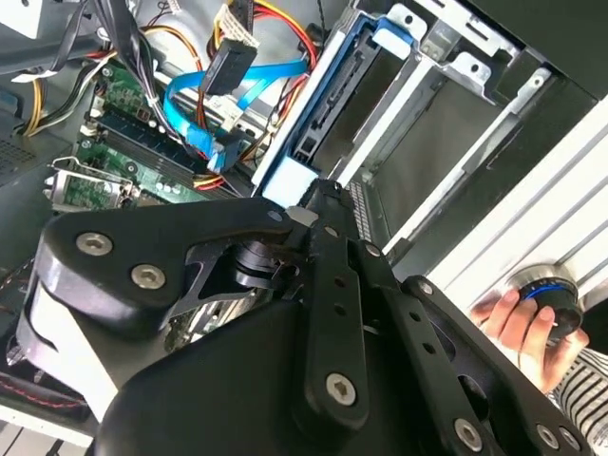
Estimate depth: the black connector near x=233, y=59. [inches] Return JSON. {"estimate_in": 5.8}
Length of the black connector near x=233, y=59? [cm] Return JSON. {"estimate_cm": 2.4}
